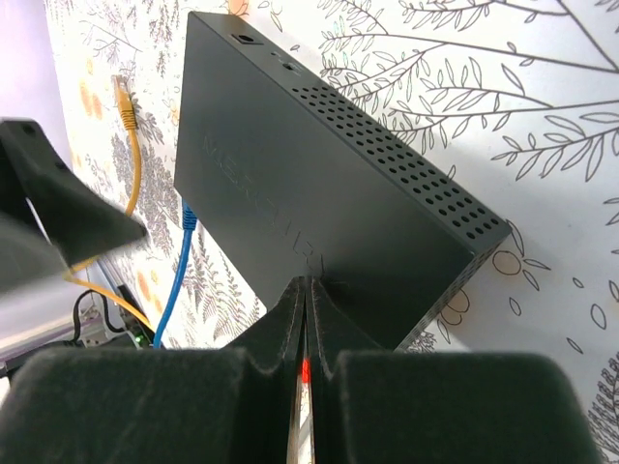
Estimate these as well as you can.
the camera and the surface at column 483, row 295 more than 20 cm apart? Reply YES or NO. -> NO
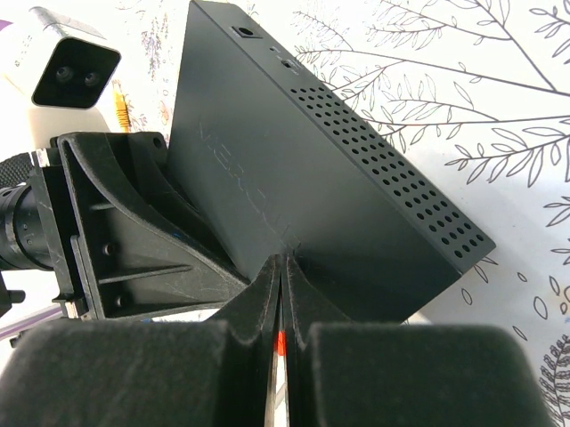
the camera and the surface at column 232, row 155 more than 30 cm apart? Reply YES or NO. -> NO
